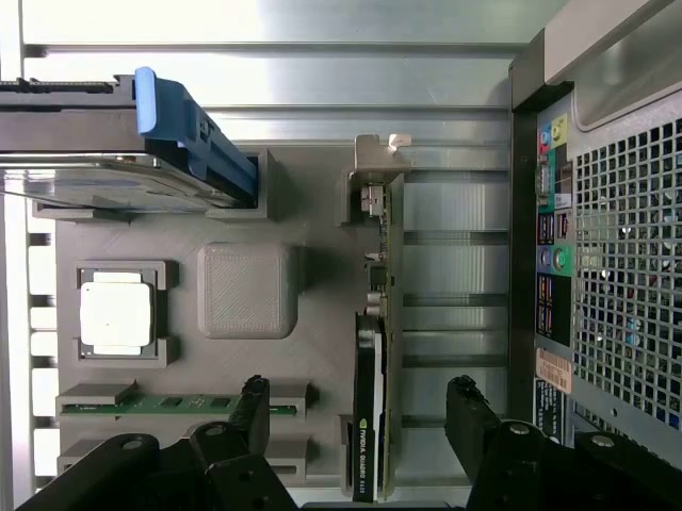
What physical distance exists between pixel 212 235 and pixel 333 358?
10.7 centimetres

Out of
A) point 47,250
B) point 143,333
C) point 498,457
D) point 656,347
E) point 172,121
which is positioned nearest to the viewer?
point 498,457

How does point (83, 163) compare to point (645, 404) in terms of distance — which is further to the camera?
point (645, 404)

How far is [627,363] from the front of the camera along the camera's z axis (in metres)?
0.176

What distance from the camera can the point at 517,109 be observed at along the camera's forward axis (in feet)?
0.809

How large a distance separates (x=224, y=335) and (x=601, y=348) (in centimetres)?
16.9

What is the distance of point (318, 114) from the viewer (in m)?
0.267

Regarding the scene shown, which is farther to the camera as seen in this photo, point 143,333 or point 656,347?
point 143,333

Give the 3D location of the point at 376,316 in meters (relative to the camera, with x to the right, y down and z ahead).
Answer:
(0.017, 0.026, 0.193)

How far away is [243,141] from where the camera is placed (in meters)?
0.268

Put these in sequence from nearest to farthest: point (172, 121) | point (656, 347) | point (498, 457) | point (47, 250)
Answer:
1. point (498, 457)
2. point (172, 121)
3. point (656, 347)
4. point (47, 250)

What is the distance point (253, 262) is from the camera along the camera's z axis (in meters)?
0.123

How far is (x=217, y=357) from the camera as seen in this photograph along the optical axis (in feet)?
0.864

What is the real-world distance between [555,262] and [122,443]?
0.221m

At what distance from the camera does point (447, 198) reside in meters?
0.268

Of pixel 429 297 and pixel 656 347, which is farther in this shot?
pixel 429 297

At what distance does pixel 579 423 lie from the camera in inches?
9.55

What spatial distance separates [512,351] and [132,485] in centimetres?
22.5

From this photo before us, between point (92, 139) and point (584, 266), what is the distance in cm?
21.1

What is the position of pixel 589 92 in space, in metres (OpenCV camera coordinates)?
(0.125, -0.084, 0.207)

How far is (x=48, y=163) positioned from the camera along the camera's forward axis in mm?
117

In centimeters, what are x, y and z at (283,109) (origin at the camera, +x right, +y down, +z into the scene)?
(-3.6, -9.6, 26.6)
